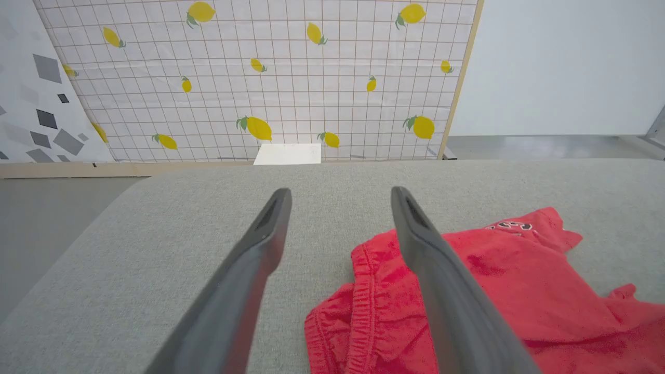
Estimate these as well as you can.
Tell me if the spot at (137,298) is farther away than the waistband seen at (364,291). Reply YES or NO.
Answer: YES
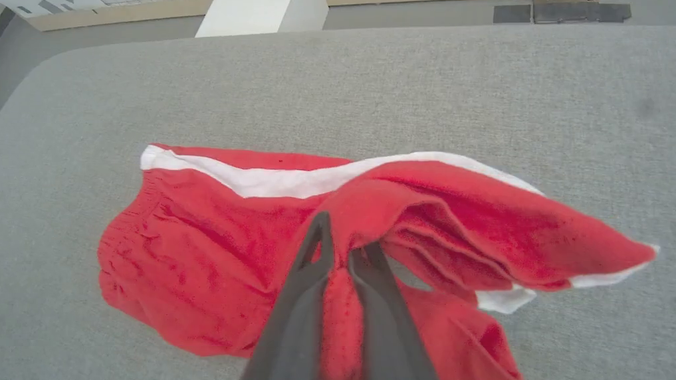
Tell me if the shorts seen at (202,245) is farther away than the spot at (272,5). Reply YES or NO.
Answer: NO
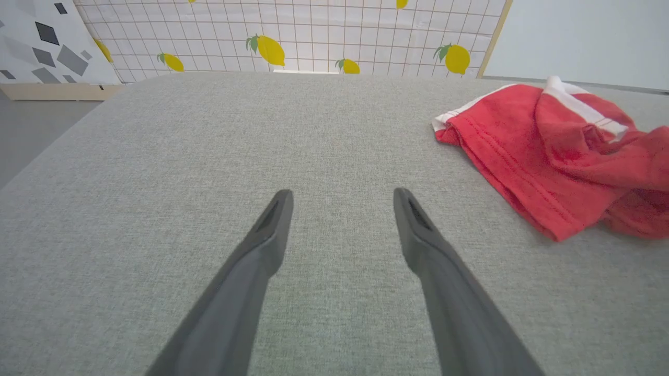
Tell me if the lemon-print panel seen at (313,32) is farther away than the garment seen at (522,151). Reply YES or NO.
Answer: YES
